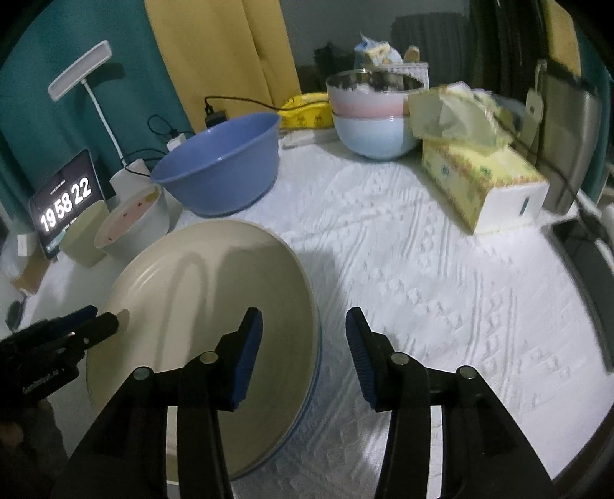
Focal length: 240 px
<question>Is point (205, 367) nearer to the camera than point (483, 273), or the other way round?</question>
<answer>point (205, 367)</answer>
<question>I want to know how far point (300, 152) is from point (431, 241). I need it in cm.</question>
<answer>24.7</answer>
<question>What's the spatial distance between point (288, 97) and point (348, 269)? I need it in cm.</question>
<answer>36.8</answer>
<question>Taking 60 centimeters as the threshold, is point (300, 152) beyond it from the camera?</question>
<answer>no</answer>
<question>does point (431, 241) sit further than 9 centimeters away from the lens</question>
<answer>yes</answer>
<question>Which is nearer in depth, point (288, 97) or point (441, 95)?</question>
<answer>point (441, 95)</answer>
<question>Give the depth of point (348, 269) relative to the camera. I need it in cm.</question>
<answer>17.8</answer>
